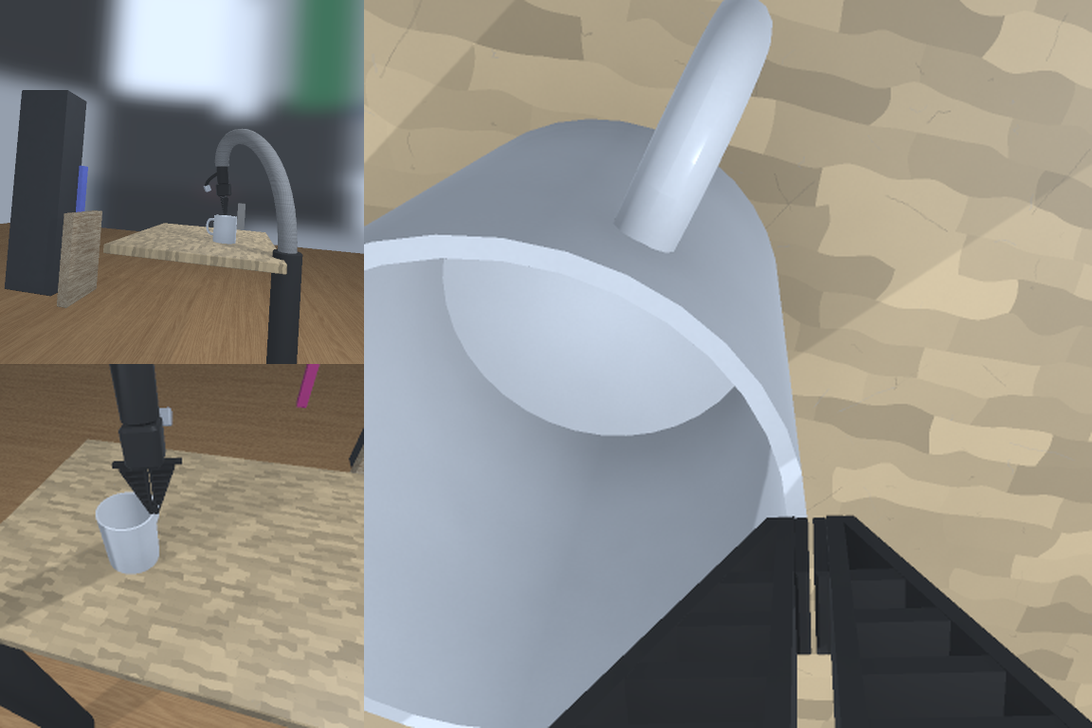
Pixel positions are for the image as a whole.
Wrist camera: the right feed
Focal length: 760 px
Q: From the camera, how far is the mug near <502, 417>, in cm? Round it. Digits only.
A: 21
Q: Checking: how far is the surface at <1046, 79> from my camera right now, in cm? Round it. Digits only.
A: 18
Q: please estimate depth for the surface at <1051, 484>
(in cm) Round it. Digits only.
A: 23
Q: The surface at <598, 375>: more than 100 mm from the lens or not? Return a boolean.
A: true
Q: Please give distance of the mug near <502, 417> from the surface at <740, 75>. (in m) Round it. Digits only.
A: 0.13
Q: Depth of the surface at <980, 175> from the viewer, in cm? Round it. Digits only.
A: 19
